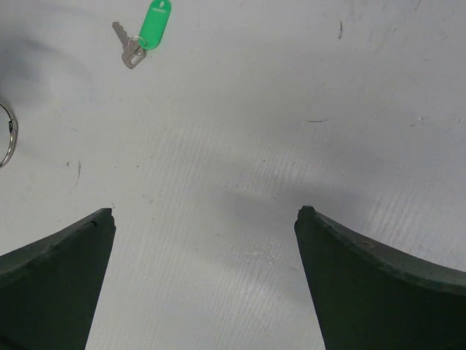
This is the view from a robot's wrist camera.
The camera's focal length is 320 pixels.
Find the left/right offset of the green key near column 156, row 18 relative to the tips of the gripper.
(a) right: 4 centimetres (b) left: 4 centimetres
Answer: b
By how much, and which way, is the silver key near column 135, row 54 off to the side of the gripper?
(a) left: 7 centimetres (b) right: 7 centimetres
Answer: a
